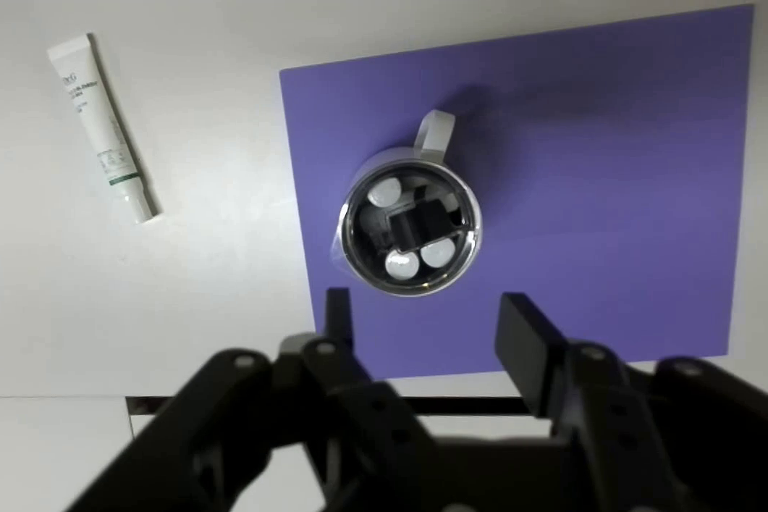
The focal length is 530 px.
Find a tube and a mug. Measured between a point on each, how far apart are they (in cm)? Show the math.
Tube: pixel (69, 55), depth ≈ 39.4 cm
Mug: pixel (404, 171), depth ≈ 31.2 cm
Gap across the image ≈ 25.7 cm
Depth gap = 39.4 - 31.2 = 8.2 cm
Straight-line distance = √(gap across the image² + depth gap²) = √(25.7² + 8.2²) = 27.0 cm
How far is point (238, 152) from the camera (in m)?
0.411
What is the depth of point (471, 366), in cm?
44.6
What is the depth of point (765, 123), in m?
0.373
